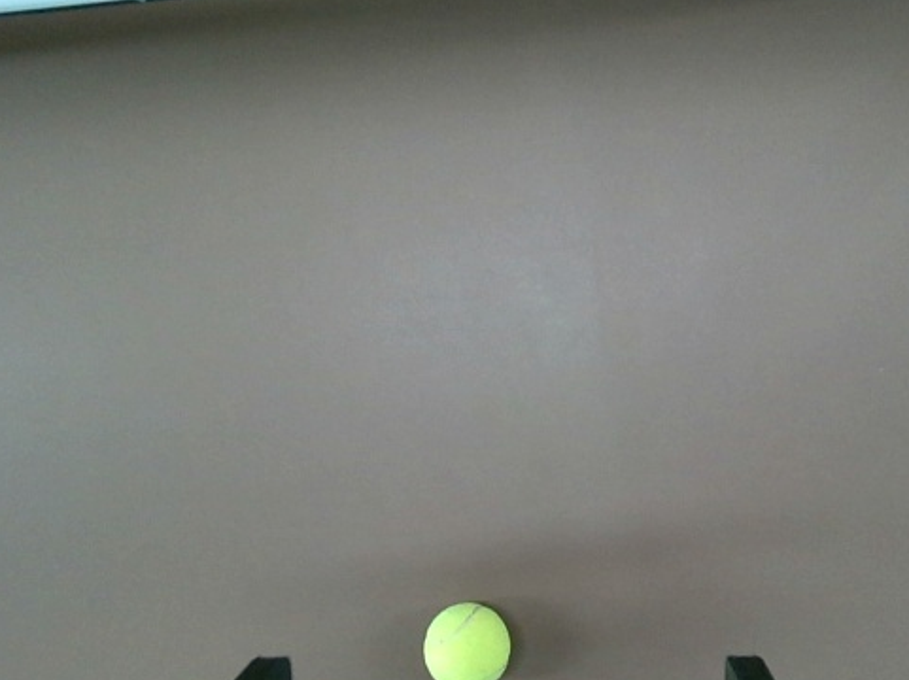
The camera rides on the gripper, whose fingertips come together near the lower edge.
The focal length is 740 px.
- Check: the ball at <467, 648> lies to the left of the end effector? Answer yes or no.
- Yes.
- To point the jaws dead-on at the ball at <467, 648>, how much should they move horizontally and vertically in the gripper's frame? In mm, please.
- Left 58 mm, then down 162 mm.
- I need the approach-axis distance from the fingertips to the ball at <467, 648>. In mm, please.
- Approximately 372 mm.
